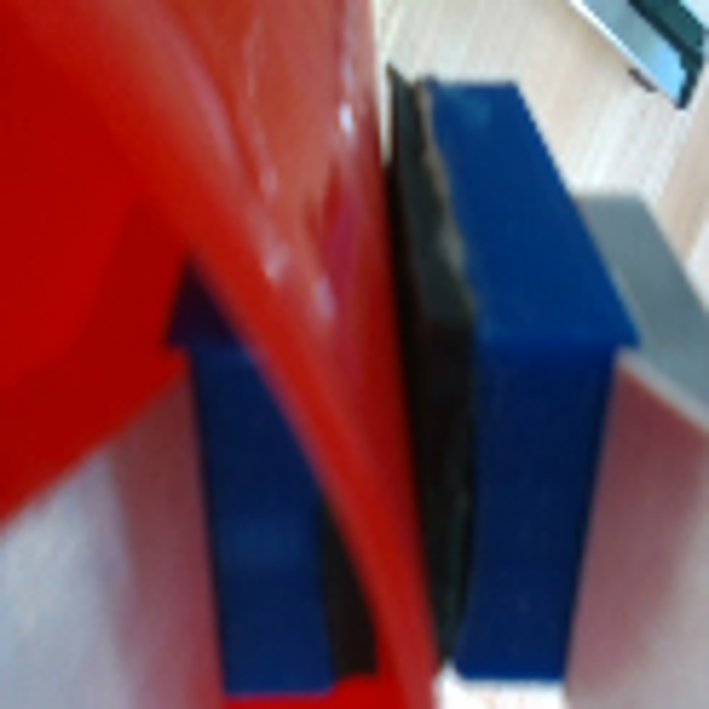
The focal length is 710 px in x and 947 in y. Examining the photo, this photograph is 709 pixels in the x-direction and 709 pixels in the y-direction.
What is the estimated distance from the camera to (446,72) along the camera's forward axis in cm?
38.7

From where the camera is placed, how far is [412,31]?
1.247ft

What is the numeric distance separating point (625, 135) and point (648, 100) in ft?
0.06

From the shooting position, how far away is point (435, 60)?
385 mm

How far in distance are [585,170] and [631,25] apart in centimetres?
6.1

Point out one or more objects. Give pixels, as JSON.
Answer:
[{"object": "red cup", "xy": [187, 250]}]

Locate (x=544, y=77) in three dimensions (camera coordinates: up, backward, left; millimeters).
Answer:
(114, -394, -105)

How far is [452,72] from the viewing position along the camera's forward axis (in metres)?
0.39

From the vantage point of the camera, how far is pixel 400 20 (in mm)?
378

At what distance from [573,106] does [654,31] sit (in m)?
0.05

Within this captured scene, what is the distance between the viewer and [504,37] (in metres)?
0.39

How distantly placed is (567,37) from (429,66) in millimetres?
76

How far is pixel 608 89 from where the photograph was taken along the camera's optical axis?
39.9 centimetres

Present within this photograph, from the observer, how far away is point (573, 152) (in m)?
0.41

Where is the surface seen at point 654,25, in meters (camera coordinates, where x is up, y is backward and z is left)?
(0.127, -0.372, -0.155)
